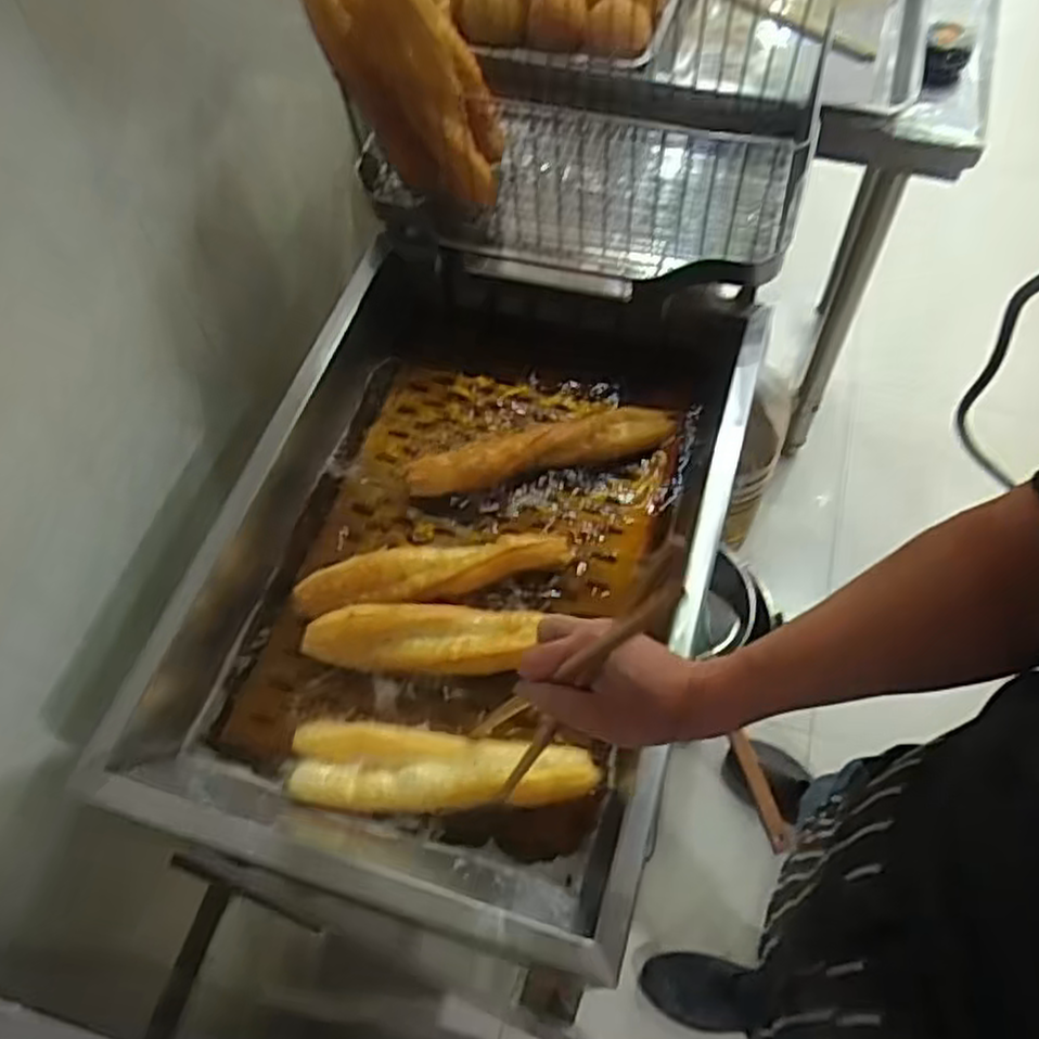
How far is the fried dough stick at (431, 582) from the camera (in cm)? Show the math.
Edges: (293, 591), (574, 554)
Actual size ~ 28.8 cm
Apparent size = sqrt((574 - 293)**2 + (591 - 554)**2) = 283 px
Focal length ~ 840 px
Distance = focal length * actual size / apparent size = 840 * 28.8 / 283 = 85.5 cm
